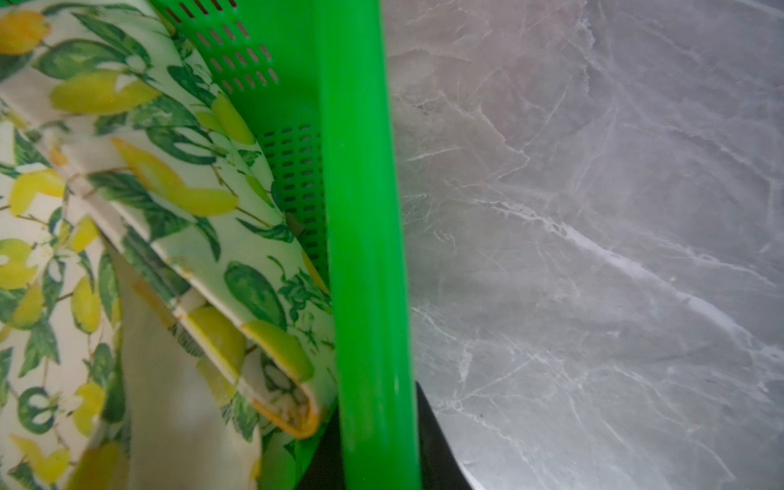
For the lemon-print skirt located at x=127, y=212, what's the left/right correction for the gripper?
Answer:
To be in line with the lemon-print skirt located at x=127, y=212, the fingertips should slide 6.5 centimeters left.
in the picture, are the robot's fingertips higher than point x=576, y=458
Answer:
Yes.
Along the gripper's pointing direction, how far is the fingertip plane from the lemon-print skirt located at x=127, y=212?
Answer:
Only counting the approach direction, the lemon-print skirt located at x=127, y=212 is forward of the fingertip plane by 0.6 centimeters.
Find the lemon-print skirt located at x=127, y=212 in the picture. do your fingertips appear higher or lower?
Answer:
The fingertips are lower in the picture.
